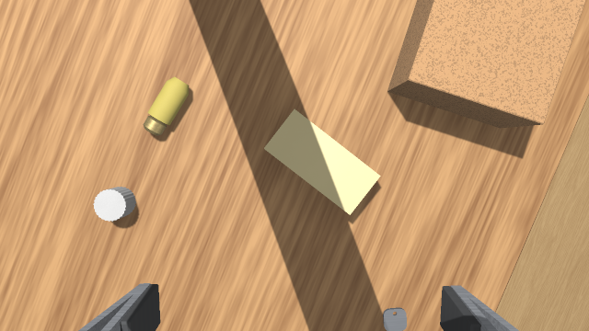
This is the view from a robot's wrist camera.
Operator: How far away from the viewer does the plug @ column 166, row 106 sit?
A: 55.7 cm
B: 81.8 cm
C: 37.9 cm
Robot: C
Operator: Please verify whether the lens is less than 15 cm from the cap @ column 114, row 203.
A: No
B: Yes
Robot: A
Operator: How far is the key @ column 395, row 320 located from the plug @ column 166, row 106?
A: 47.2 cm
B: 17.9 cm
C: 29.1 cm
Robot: C
